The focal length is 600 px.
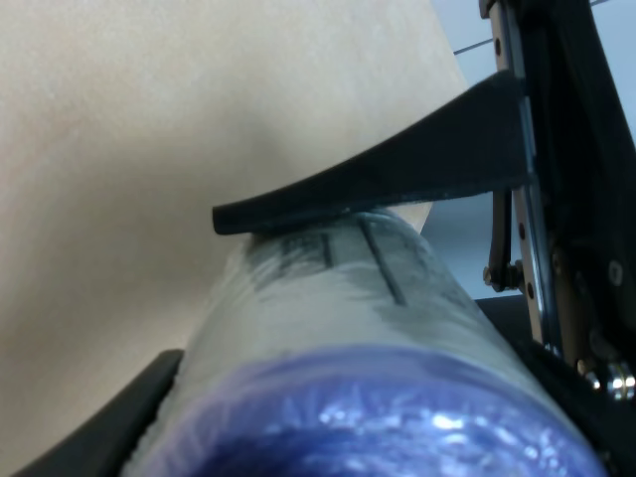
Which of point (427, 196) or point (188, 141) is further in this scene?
point (188, 141)

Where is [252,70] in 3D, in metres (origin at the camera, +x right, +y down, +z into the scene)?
(-0.030, -0.078, 0.288)

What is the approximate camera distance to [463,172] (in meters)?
0.127

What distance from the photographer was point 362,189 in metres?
0.126

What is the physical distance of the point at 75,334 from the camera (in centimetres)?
21.2

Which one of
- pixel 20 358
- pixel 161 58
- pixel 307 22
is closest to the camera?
pixel 20 358

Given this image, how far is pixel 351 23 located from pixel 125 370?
231 mm

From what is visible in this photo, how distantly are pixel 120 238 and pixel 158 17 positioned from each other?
9.6 centimetres

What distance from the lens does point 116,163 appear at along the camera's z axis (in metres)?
0.232

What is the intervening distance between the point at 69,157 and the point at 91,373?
0.077m

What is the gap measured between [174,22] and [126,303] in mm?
121

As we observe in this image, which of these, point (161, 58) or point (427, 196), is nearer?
point (427, 196)

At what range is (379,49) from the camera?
0.368 m

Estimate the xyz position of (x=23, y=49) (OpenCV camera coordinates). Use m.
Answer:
(-0.102, -0.065, 0.212)

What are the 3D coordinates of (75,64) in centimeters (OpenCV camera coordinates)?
(-8.9, -6.3, 22.5)

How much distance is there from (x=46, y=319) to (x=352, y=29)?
234 millimetres

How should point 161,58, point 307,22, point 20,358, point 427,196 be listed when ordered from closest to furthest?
point 427,196
point 20,358
point 161,58
point 307,22

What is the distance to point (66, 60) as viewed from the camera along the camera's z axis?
0.732ft

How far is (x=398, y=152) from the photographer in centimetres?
12.9

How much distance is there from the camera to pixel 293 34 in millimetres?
312

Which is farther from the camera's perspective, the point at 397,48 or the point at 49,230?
the point at 397,48

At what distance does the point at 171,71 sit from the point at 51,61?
5.0cm

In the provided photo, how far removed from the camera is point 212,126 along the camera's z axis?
26.6cm
